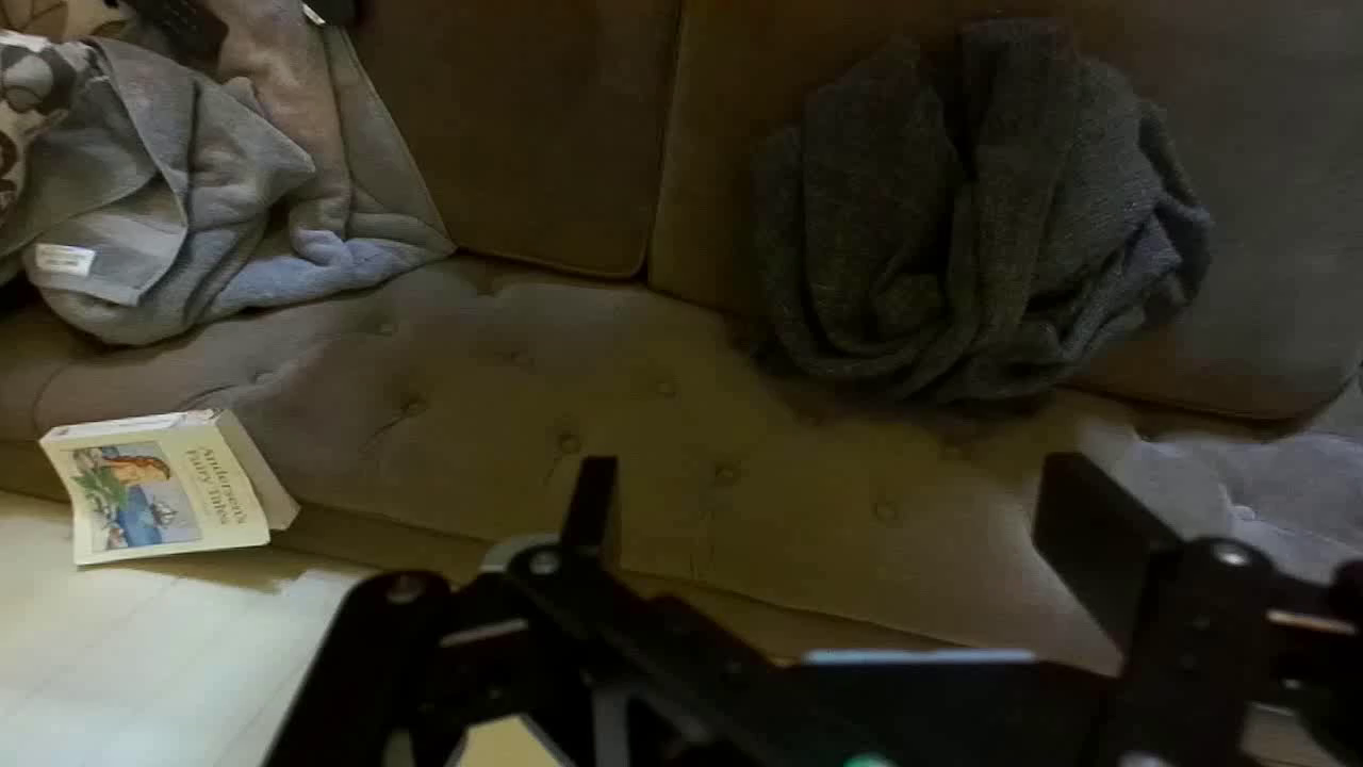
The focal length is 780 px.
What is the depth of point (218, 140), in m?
0.814
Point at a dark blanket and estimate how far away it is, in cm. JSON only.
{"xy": [974, 225], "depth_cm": 66.3}
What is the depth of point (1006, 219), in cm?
64.5
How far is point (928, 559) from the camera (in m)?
0.716
